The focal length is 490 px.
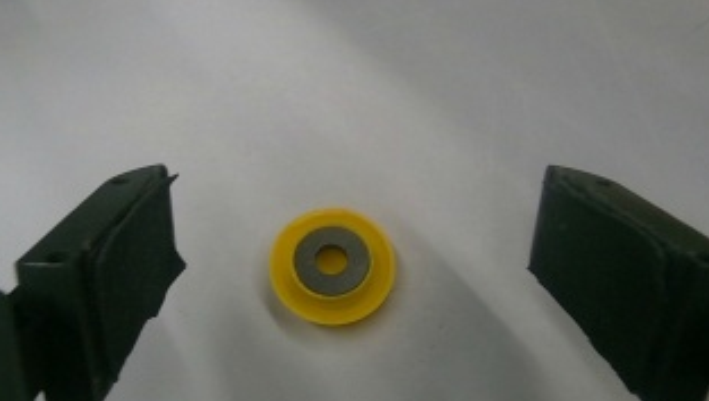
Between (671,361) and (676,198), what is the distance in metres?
0.080

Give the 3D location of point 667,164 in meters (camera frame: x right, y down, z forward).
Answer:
(0.085, -0.010, 0.141)

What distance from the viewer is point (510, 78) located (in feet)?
0.515

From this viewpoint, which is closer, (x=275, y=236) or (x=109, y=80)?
(x=275, y=236)

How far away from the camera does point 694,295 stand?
2.64 inches

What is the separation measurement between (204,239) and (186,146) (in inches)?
1.25

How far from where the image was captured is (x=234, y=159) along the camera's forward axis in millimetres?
138

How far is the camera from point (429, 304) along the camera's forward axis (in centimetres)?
11.8

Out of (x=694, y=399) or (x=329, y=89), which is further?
(x=329, y=89)

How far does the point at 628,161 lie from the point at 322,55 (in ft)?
0.313

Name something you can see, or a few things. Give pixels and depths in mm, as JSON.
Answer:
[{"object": "yellow disc", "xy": [334, 263], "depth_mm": 119}]

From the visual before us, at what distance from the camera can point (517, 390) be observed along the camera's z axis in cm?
10.9

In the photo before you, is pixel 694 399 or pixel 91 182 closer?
pixel 694 399

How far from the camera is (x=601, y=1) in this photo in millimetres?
178

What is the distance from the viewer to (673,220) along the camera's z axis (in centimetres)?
7.7

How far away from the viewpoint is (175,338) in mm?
111

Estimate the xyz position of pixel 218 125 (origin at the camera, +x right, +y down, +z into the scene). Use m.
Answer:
(-0.041, -0.022, 0.144)
